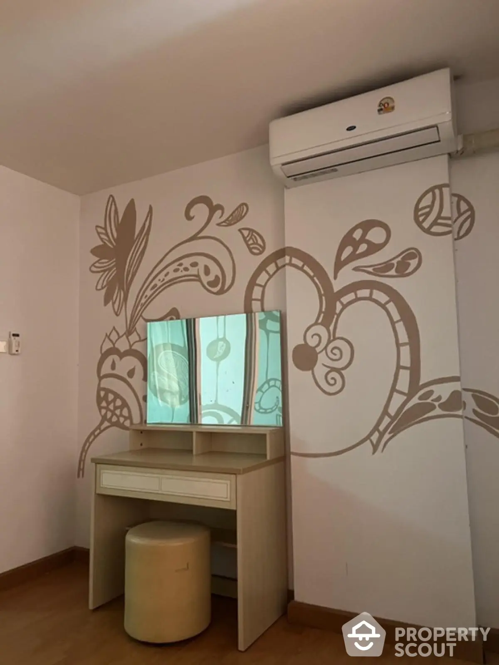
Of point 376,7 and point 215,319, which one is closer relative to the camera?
point 376,7

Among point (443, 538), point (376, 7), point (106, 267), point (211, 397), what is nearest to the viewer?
point (376, 7)

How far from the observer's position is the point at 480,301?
219 cm

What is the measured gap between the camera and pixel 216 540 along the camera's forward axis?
266 centimetres

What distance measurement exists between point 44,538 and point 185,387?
1.31m

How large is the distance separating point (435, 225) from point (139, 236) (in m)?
1.86

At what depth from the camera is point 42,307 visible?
320 cm

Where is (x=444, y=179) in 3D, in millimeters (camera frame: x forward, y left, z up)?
(2221, -872, 683)

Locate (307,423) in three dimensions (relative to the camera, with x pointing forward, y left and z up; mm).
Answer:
(2451, -288, -450)

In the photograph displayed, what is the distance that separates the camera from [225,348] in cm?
279

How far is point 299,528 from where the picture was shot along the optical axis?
242 centimetres

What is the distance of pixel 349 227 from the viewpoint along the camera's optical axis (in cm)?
244

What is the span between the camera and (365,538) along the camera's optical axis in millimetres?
2264

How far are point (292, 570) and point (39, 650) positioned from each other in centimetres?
120

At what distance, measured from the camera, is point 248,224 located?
9.34 feet

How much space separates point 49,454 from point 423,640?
232 centimetres

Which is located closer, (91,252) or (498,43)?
(498,43)

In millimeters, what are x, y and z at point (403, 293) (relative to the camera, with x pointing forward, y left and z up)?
(2283, -708, 180)

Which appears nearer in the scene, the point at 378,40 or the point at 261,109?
the point at 378,40

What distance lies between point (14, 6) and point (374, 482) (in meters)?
2.36

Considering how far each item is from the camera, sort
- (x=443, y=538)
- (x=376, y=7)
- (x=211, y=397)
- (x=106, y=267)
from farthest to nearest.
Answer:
(x=106, y=267), (x=211, y=397), (x=443, y=538), (x=376, y=7)

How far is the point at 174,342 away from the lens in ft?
9.82

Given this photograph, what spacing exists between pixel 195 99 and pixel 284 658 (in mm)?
2501
